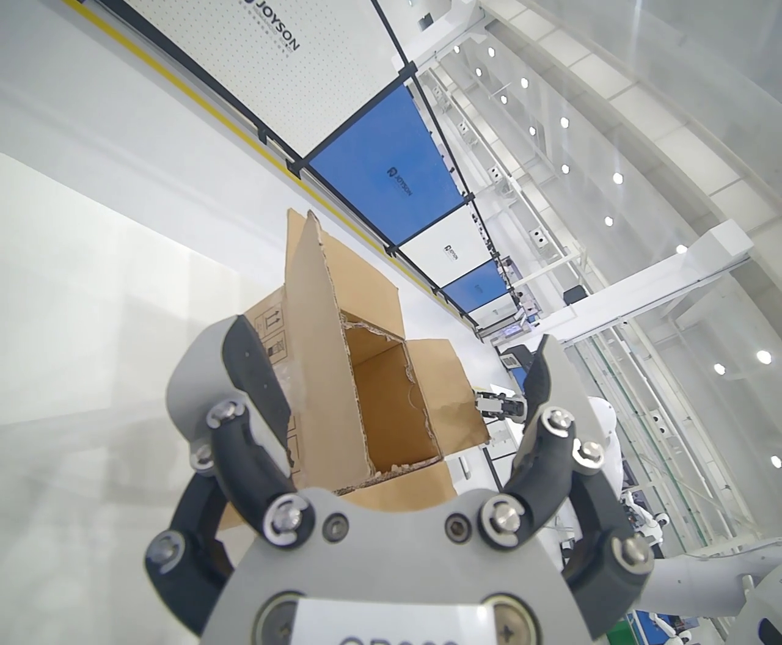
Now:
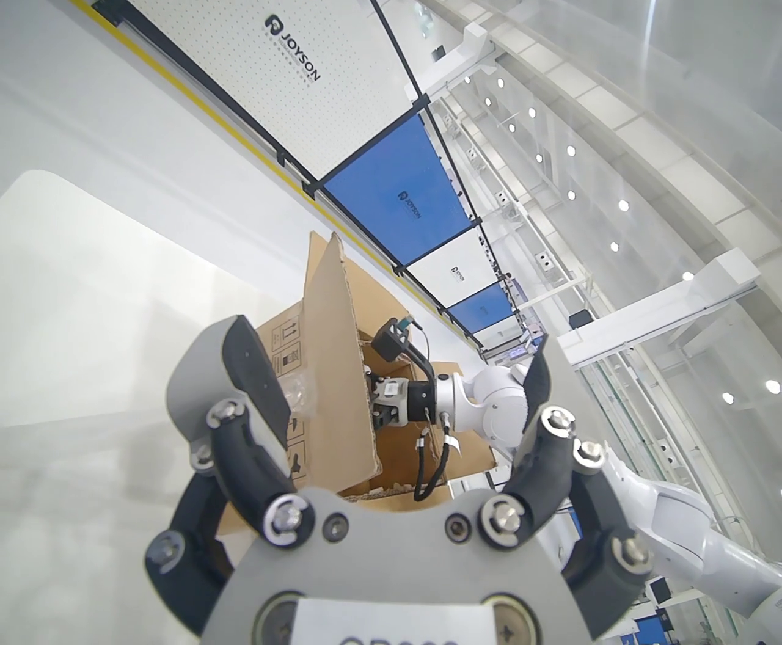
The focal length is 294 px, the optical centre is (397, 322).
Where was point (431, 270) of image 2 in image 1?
[423, 250]
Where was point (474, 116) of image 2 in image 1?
[465, 87]
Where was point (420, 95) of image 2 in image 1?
[406, 63]
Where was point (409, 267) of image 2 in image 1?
[402, 247]
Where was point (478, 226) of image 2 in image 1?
[470, 202]
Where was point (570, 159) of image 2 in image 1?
[564, 131]
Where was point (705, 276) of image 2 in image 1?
[698, 248]
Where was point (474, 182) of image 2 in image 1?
[466, 157]
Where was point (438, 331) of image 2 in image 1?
[433, 312]
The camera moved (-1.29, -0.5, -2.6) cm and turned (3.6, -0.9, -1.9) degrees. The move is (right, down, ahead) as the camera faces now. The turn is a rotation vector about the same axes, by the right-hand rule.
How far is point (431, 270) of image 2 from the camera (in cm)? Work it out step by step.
In image 1: (423, 250)
Lens distortion: small
With the camera's turn undone = (423, 250) rotated by (-3.6, 0.9, 1.9) degrees = (429, 270)
Parallax in x = 429 - 431 = -2 px, too small to triangulate
Depth by eye ≈ 361.1 cm
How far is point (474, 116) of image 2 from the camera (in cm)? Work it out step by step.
In image 1: (465, 87)
Lens distortion: too large to triangulate
Depth by eye ≈ 664.5 cm
